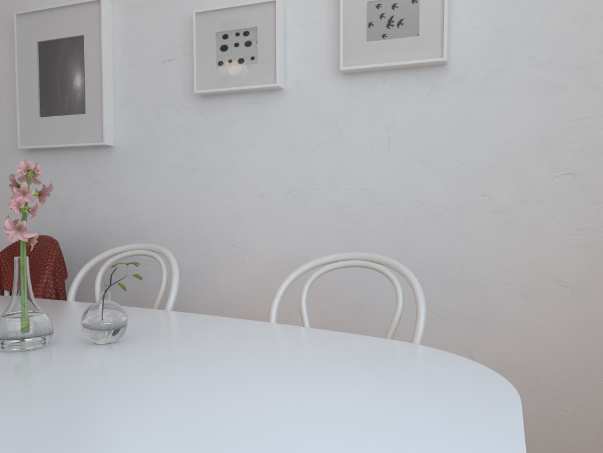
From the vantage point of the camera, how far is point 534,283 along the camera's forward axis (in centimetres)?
145

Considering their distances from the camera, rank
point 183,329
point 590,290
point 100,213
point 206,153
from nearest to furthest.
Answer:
point 183,329 < point 590,290 < point 206,153 < point 100,213

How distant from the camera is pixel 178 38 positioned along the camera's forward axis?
1821mm

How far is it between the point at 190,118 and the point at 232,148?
0.20 m

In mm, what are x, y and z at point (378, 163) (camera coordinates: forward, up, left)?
(1591, 221, -234)

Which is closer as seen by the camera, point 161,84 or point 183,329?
point 183,329

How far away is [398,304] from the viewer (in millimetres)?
1170

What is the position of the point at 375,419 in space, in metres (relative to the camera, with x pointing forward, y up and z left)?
(0.64, -0.23, -0.09)

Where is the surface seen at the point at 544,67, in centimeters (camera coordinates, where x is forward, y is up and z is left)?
(141, 45, -66)

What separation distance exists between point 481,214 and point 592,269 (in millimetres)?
319

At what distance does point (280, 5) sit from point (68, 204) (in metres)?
1.11

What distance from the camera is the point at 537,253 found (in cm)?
144

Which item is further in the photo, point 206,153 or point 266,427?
point 206,153

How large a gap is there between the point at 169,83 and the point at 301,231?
2.35 ft

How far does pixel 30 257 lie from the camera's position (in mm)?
1809

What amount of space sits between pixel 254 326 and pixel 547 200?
0.88 metres

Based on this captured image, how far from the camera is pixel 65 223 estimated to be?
6.72 feet

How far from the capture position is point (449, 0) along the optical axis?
1.49m

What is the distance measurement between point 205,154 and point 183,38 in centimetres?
41

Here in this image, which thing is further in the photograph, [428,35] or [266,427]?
[428,35]

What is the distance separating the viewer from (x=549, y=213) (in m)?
1.43

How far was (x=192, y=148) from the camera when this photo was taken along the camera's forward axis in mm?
1824

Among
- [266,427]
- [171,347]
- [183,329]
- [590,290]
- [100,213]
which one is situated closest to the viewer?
[266,427]
